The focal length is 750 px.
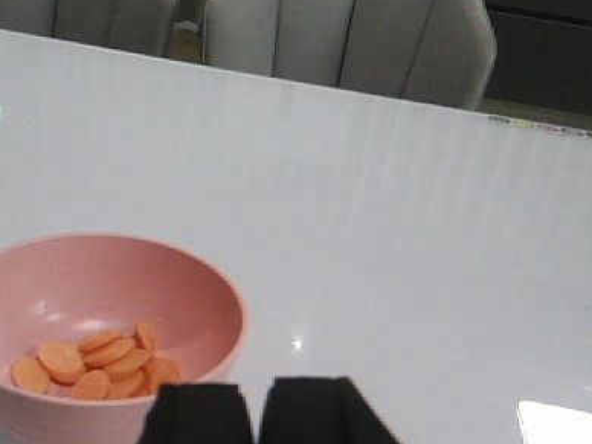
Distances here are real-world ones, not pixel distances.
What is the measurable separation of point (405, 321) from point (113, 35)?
38.25 inches

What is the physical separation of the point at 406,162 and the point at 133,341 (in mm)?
410

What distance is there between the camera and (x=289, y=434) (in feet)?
0.34

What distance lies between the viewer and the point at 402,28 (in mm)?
1252

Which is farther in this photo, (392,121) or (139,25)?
(139,25)

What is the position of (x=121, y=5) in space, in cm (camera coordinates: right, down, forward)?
(-29.7, -36.8, 126.8)

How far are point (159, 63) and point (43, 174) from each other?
341 mm

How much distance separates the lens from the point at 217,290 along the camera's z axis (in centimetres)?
38.4

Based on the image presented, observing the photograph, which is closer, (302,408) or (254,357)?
(302,408)

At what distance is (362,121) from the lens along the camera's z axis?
0.81m

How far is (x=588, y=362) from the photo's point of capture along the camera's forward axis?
47.8 cm

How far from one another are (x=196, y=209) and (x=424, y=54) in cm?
77.0

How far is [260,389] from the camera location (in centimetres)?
39.5

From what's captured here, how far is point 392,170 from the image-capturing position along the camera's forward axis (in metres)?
0.70

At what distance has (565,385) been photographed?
1.485ft

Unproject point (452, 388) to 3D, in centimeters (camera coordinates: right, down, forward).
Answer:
(8.7, 9.3, 42.9)

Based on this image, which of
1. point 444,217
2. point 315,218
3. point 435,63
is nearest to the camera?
point 315,218

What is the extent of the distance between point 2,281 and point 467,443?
0.812 ft

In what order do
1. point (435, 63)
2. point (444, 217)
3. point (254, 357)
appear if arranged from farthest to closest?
point (435, 63)
point (444, 217)
point (254, 357)

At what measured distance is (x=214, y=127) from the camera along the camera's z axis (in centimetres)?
72.5

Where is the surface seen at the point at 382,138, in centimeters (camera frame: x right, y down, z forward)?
(8.7, -8.5, 77.4)

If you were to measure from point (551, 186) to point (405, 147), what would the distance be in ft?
0.46

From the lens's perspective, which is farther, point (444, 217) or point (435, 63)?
point (435, 63)
